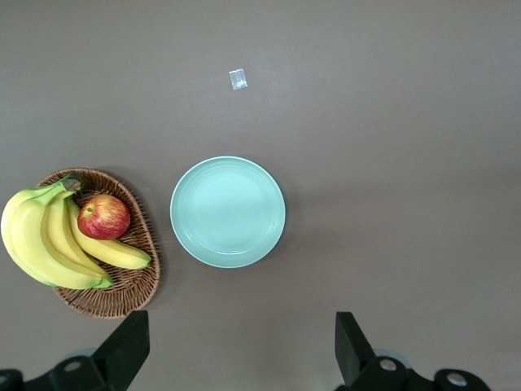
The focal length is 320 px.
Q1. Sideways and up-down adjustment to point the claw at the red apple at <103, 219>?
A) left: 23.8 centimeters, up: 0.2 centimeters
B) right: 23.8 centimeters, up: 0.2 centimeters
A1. A

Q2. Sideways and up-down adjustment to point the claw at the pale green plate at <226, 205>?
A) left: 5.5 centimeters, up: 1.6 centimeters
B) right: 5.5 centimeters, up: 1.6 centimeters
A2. A

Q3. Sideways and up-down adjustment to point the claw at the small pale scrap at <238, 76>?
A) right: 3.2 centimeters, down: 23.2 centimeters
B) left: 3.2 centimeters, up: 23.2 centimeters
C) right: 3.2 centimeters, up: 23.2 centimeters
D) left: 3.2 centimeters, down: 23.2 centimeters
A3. B

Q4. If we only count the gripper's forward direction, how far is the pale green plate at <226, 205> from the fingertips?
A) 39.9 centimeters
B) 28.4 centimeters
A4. A

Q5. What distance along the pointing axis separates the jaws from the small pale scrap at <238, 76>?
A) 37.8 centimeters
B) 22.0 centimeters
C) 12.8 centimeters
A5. A

